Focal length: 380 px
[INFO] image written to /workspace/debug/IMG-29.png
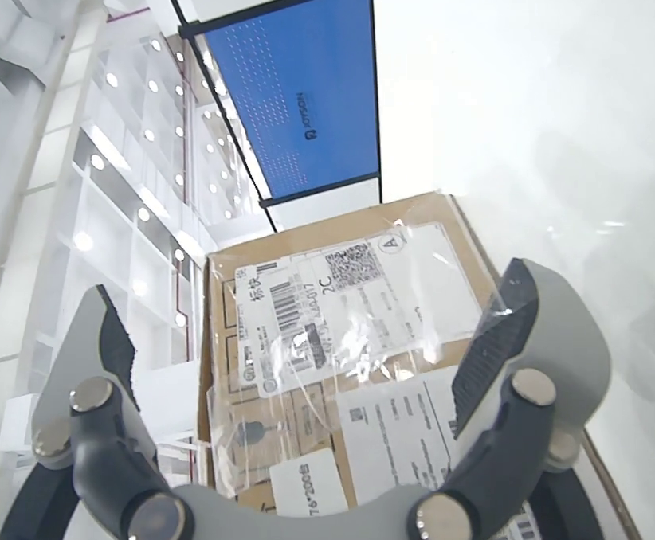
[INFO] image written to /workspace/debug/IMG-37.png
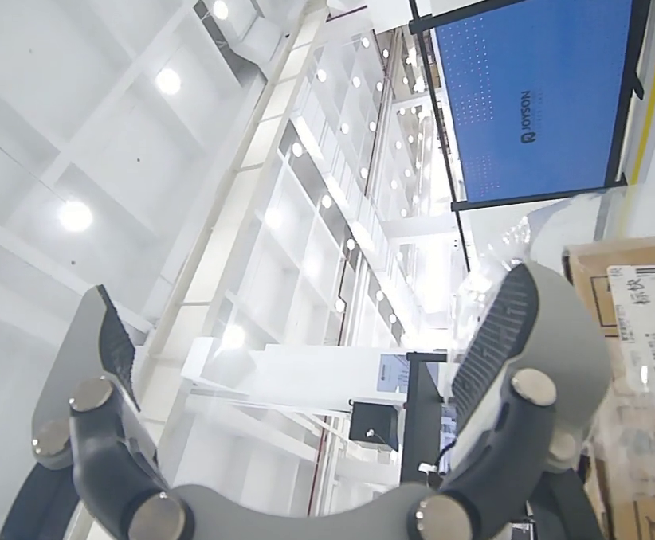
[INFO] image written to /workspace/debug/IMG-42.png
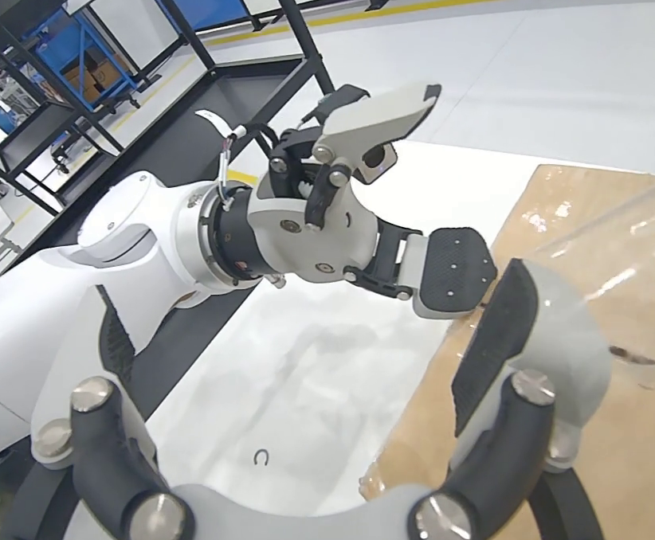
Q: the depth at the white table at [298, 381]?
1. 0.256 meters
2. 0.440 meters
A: 2. 0.440 meters
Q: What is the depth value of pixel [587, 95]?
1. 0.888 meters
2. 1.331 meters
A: 2. 1.331 meters
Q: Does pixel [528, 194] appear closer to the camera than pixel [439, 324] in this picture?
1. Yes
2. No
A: 1. Yes
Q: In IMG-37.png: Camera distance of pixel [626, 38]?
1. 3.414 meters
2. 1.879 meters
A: 2. 1.879 meters
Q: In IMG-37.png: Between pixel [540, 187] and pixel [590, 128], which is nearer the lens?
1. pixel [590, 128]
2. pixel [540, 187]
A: 1. pixel [590, 128]
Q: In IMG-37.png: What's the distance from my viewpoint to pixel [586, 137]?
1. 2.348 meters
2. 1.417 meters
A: 1. 2.348 meters
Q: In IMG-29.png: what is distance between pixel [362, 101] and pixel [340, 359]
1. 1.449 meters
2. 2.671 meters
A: 2. 2.671 meters
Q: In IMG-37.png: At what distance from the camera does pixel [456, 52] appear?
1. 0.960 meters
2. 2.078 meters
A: 2. 2.078 meters
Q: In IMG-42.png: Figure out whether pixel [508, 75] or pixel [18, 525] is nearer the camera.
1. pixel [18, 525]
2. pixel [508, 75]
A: 1. pixel [18, 525]
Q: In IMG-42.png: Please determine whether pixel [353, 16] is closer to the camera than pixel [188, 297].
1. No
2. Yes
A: 1. No
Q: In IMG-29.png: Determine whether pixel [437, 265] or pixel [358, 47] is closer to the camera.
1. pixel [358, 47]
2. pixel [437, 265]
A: 2. pixel [437, 265]
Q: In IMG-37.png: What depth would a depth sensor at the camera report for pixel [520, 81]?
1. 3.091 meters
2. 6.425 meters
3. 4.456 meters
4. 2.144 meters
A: 4. 2.144 meters
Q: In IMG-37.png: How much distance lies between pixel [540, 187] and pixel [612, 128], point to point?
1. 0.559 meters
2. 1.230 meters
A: 1. 0.559 meters
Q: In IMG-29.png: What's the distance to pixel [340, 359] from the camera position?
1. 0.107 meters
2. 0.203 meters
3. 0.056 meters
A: 2. 0.203 meters
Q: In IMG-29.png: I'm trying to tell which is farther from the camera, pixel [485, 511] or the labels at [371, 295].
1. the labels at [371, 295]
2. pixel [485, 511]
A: 1. the labels at [371, 295]
